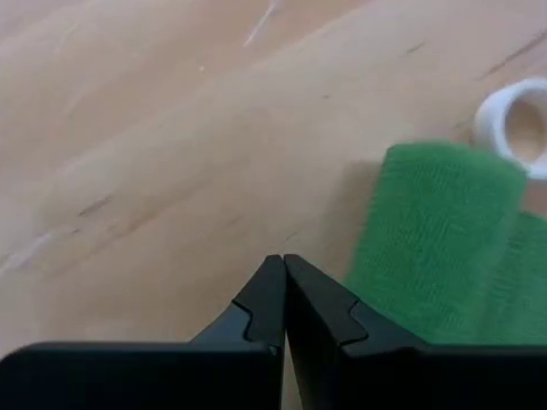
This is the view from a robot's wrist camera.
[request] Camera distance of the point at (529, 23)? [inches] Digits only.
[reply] 5.9
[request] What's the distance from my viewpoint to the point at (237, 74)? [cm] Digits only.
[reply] 13.0
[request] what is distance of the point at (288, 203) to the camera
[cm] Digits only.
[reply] 13.2
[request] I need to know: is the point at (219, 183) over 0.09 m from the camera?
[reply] yes
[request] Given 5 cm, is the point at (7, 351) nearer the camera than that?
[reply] no
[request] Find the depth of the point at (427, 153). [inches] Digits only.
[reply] 4.8
